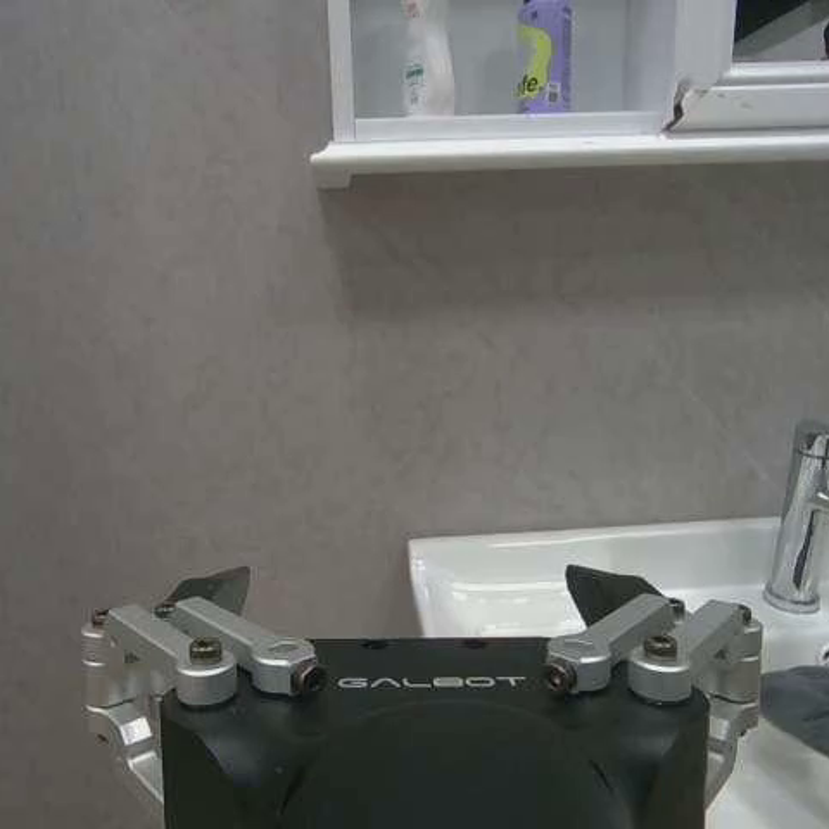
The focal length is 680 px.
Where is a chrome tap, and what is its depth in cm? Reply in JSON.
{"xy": [814, 501], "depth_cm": 64.9}
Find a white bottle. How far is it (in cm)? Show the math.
Pixel: (427, 82)
Edges: (406, 58), (449, 57)
Size in the image = √((449 - 406)² + (58 - 57)²) = 43 px
Physical size ≈ 3.6 cm
Distance from the camera = focal length × physical size / size in the image = 680 × 3.6 / 43 = 56.9 cm
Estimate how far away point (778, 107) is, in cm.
55.1
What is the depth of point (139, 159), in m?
0.638
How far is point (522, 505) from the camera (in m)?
0.734
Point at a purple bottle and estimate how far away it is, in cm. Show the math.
Pixel: (546, 76)
Edges: (524, 56), (570, 56)
Size in the image = 570 - 524 = 46 px
Physical size ≈ 3.9 cm
Distance from the camera = focal length × physical size / size in the image = 680 × 3.9 / 46 = 57.7 cm
